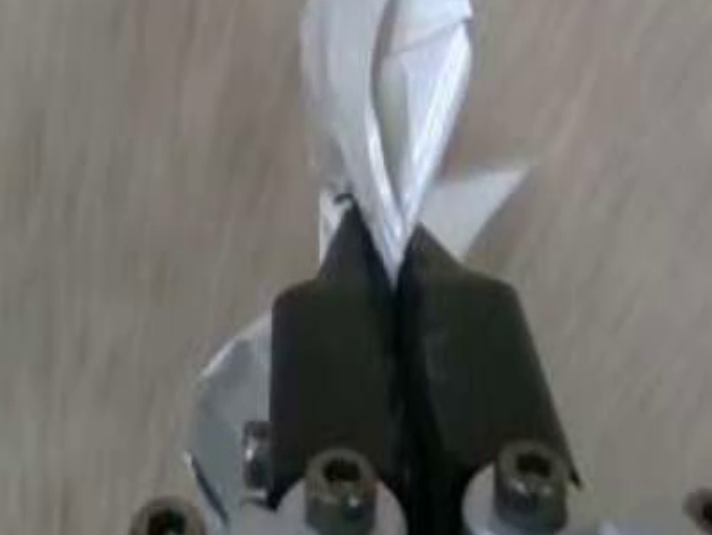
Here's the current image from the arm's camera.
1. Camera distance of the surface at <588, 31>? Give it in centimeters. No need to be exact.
16 cm from the camera.
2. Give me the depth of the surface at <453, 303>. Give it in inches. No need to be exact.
It's about 5 in away.
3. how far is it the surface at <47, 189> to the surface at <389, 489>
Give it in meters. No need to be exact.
Just about 0.09 m.
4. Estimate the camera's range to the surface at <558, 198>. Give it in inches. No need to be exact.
Maybe 6 in.
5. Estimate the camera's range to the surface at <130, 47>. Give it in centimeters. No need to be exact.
16 cm.
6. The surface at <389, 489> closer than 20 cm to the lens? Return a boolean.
True
